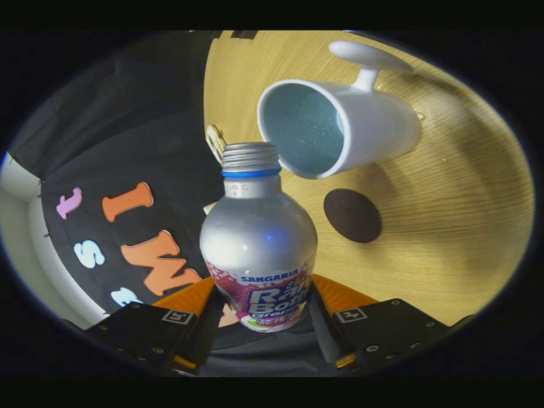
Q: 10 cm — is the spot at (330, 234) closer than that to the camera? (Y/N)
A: N
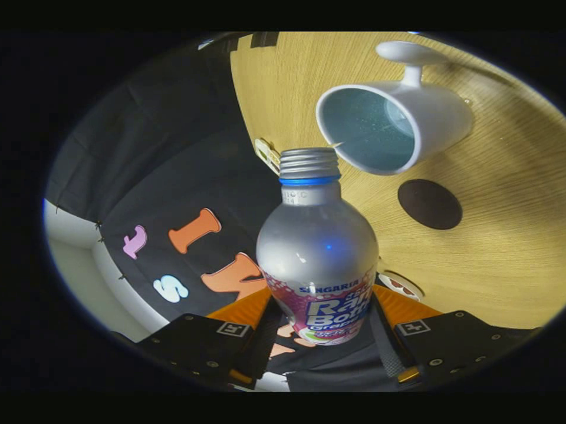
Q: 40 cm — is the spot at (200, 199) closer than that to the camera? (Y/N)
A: N
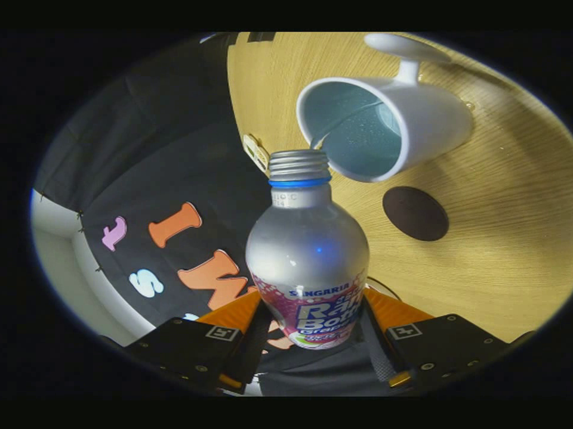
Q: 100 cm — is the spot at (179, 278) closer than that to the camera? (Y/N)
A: Y
